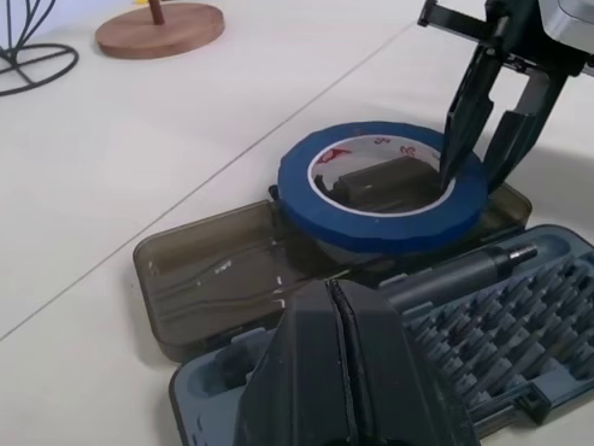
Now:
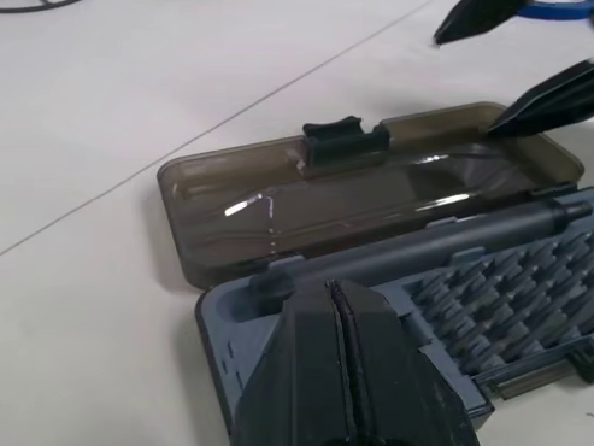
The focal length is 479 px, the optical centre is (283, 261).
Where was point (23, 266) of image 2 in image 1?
[16, 353]
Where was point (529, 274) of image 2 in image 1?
[475, 324]
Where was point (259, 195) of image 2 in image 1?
[229, 262]
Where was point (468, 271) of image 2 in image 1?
[417, 328]
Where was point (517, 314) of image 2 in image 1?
[464, 365]
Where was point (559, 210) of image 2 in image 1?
[502, 256]
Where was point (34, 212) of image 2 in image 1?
[24, 298]
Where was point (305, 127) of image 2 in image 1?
[270, 189]
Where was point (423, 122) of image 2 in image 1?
[380, 174]
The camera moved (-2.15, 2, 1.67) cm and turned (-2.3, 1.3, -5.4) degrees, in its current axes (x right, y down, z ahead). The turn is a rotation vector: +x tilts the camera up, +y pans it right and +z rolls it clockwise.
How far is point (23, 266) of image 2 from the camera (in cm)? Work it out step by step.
Same point in image 1: (16, 353)
Lens distortion: small
Without the rotation = (16, 353) rotated by (2.3, -1.3, 5.4) degrees = (-3, 308)
Parallax in y = 308 - 266 = 42 px
Pixels from centre = 308 - 261 = 47 px
Depth = (focal length · move down - pixels from centre · move ahead) / parallax = (479 · 2 - 47 · 1.67) / 42 = (958 - 78.49) / 42 = 879.51 / 42 = 20.9 cm
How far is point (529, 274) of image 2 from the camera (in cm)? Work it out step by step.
Same point in image 1: (475, 324)
Lens distortion: small
Without the rotation = (475, 324) rotated by (2.3, -1.3, 5.4) degrees = (456, 321)
Parallax in x = 456 - 529 = -73 px
Pixels from centre = 456 - 283 = 173 px
Depth = (focal length · move right - pixels from centre · move ahead) / parallax = (479 · (-2.15) - 173 · 1.67) / (-73) = (-1029.85 - 288.91) / (-73) = -1318.76 / (-73) = 18.1 cm
